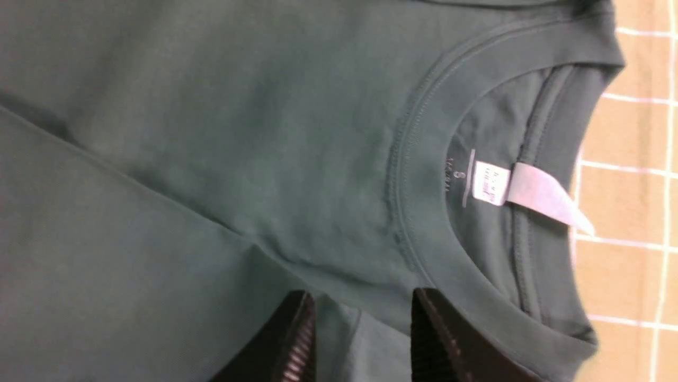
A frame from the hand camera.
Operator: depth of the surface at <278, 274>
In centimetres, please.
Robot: 22.8 cm or so.
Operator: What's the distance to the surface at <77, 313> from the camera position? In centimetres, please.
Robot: Roughly 21.4 cm.
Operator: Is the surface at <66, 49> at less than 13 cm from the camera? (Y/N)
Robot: N.
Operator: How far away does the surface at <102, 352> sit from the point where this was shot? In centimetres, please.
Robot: The surface at <102, 352> sits about 21.3 cm away.
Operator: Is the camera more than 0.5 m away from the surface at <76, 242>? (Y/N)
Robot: N.
